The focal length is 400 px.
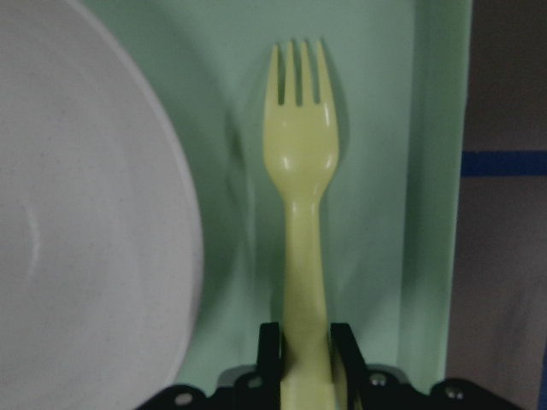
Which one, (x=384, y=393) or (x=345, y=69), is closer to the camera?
(x=384, y=393)

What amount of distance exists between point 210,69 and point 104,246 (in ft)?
0.24

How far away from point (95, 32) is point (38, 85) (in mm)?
31

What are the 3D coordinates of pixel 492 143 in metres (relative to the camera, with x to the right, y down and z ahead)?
(0.083, -0.024, 0.151)

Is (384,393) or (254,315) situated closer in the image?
(384,393)

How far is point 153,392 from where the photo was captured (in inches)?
5.68

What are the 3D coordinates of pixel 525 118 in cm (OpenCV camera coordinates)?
(9.5, -3.3, 14.9)

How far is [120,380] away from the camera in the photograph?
0.496 feet

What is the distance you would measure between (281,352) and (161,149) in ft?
0.27

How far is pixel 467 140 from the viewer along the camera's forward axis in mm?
150

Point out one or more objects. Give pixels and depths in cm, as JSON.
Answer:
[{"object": "fork", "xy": [301, 171], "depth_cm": 14.1}]

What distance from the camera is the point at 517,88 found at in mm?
147

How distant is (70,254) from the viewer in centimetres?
14.7

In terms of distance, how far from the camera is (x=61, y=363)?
15.3cm

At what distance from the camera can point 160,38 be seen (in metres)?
0.14

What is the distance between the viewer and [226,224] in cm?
15.0

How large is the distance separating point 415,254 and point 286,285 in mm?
54
